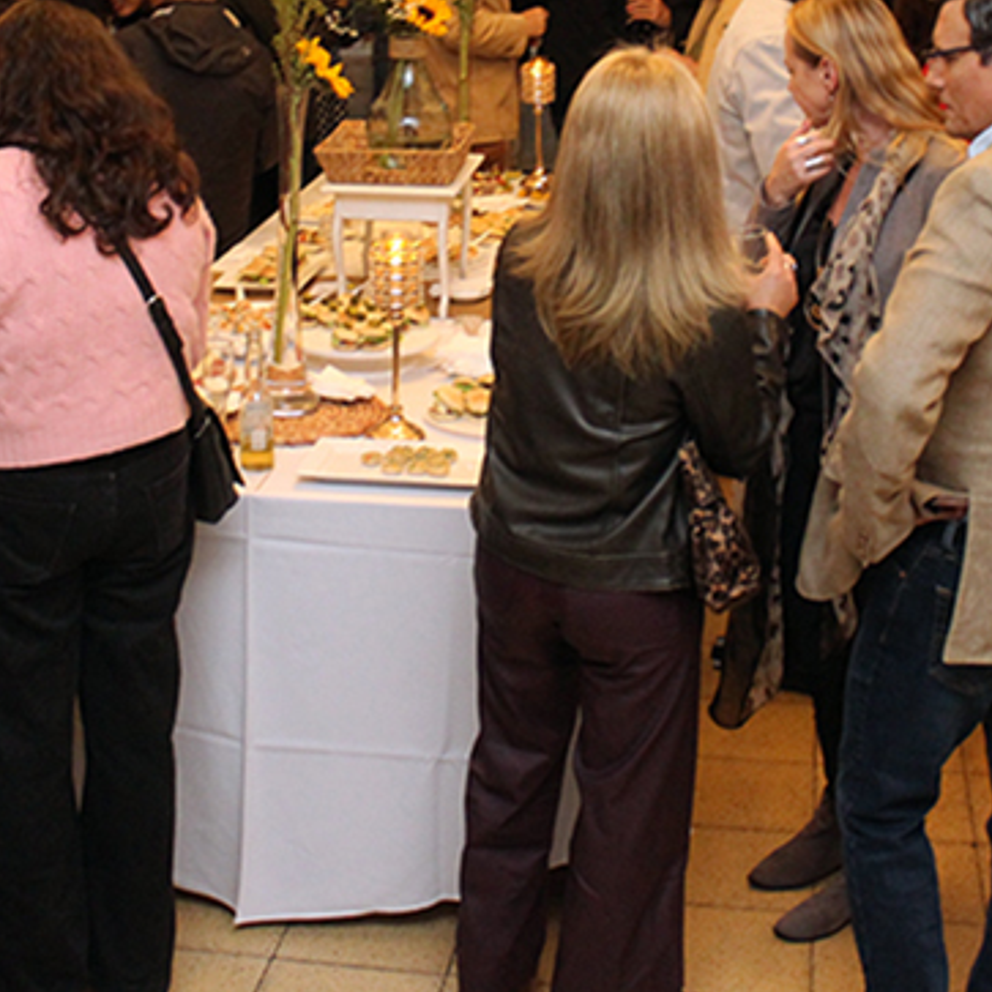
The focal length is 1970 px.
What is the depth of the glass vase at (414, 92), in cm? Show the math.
Endpoints: (408, 35), (408, 148)
Physical size: about 24.4 cm
Apparent size = 148 - 35 = 113 px
Distance = focal length * physical size / apparent size = 1970 * 24.4 / 113 = 425.4 cm
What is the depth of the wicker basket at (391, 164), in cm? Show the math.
Endpoints: (315, 149), (465, 155)
Physical size: about 32.0 cm
Apparent size = sqrt((465 - 315)^2 + (155 - 149)^2) = 150 px
Distance = focal length * physical size / apparent size = 1970 * 32.0 / 150 = 420.3 cm
